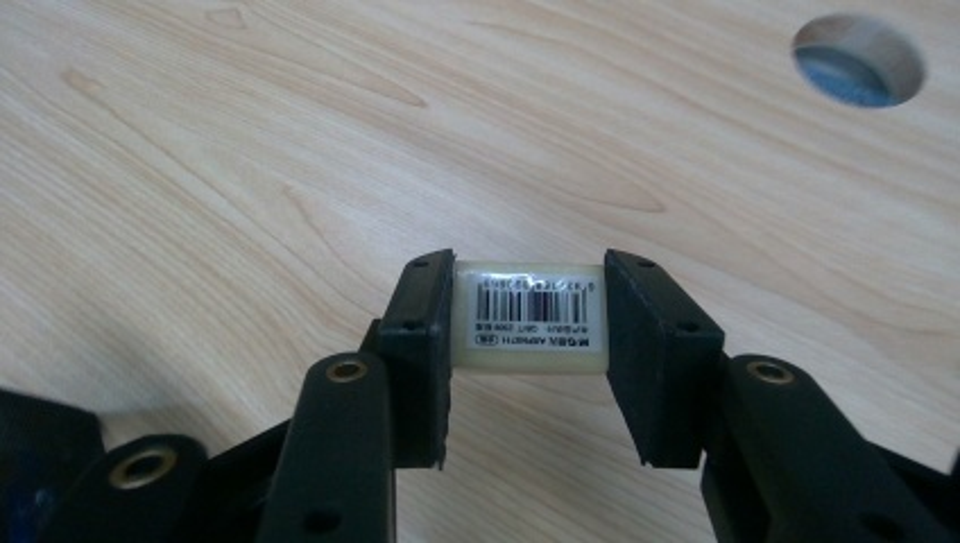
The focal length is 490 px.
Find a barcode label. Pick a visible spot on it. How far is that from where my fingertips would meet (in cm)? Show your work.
Where the fingertips would meet: pixel (518, 299), depth ≈ 11.2 cm
Barcode label: pixel (535, 311), depth ≈ 10.3 cm
Ahead = object depth − fingertip depth = 10.3 − 11.2 = -0.9 cm
Right of the fingertips ≈ 0.3 cm
Down from the fingertips ≈ 0.2 cm
Distance = √(ahead² + right² + down²) = √((-0.9)² + 0.3² + 0.2²) = 1.0 cm
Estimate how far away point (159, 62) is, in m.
0.21
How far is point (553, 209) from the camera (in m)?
0.17
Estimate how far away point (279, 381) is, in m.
0.15
